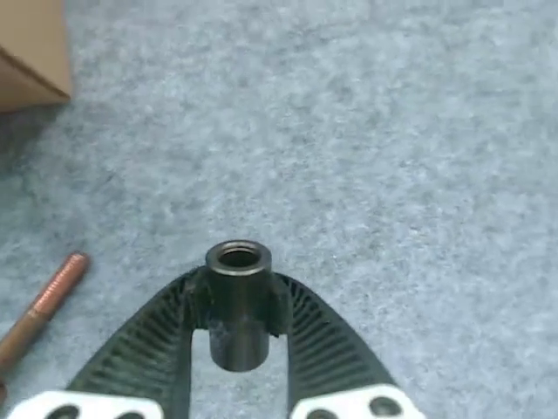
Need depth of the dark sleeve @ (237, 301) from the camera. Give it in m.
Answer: 0.109 meters
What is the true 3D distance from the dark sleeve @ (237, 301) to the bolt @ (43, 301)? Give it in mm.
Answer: 98 millimeters
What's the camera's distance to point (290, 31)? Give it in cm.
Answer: 17.6 centimeters
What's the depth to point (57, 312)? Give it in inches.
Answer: 6.6 inches
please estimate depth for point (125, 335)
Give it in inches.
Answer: 3.6 inches
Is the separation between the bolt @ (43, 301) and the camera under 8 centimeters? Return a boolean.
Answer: False
